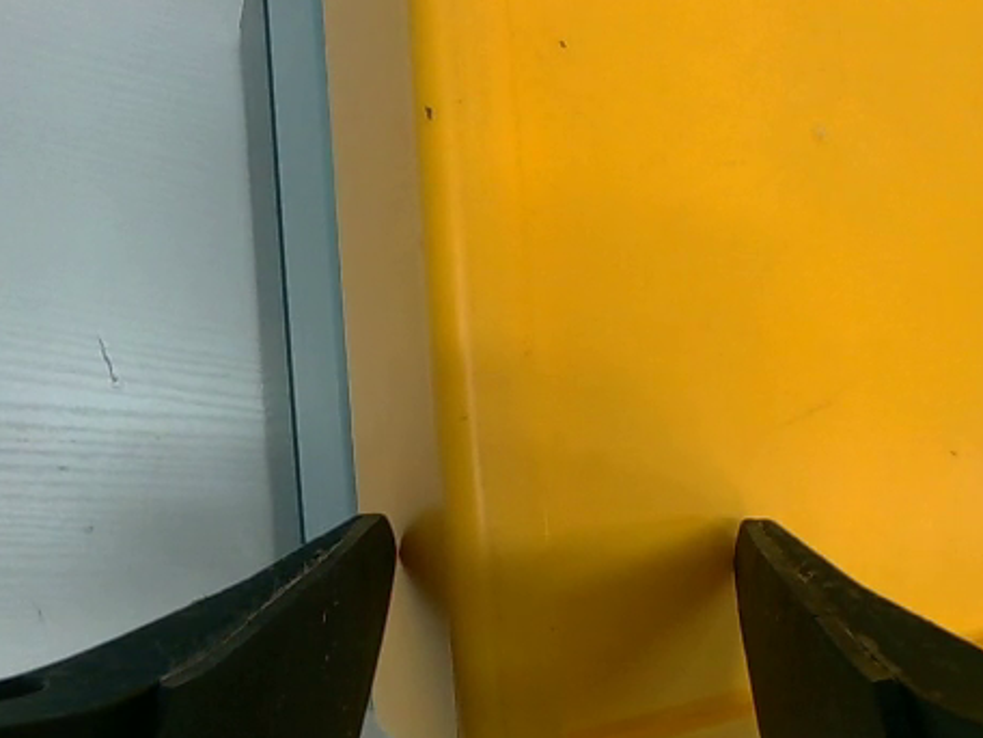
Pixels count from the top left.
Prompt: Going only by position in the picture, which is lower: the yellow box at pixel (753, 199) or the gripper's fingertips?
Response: the gripper's fingertips

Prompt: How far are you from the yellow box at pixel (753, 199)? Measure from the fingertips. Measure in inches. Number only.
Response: 2.7

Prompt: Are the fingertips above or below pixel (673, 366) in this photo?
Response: below

